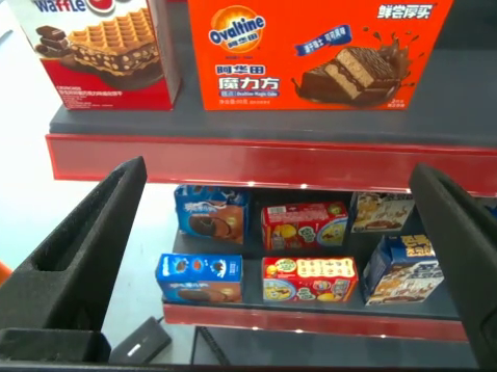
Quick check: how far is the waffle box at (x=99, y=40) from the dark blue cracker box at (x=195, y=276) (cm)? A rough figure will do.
37 cm.
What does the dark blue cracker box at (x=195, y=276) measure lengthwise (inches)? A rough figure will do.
5 in.
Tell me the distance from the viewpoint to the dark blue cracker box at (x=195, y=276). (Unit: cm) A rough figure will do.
52 cm.
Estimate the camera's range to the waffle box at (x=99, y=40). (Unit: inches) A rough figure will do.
9 in.
